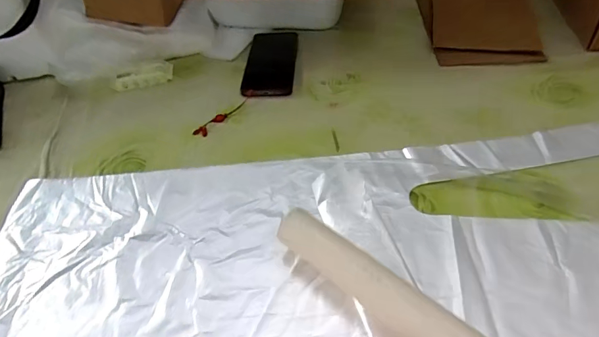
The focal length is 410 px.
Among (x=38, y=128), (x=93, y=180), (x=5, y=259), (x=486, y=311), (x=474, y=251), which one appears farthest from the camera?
(x=38, y=128)

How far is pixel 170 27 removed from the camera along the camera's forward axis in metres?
0.693

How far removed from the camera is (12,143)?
1.896ft

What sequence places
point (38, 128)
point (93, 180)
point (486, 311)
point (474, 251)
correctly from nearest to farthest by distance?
point (486, 311), point (474, 251), point (93, 180), point (38, 128)

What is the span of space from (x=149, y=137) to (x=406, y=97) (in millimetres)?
360

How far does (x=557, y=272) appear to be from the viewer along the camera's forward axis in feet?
1.254

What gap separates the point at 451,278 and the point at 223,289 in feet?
0.725

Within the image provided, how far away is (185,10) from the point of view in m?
0.714

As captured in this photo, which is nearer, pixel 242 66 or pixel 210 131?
pixel 210 131

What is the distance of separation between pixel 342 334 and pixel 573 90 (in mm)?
448

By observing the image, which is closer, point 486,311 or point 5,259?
point 486,311

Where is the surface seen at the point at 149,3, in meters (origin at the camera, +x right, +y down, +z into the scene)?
(-0.282, -0.309, 0.766)

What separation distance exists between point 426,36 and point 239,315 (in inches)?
20.67

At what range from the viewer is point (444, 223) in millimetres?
427

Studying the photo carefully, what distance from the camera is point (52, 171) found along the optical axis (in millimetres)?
535

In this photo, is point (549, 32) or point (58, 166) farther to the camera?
point (549, 32)

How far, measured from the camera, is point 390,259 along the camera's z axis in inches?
15.33

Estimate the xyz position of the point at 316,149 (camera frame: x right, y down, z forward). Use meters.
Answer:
(0.021, -0.024, 0.522)

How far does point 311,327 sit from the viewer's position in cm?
37.5

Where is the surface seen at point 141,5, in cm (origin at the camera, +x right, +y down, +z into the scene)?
(-29.2, -30.0, 75.3)

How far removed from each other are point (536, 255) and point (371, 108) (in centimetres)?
27.1

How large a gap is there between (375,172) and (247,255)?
0.582ft

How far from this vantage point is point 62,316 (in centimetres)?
39.9
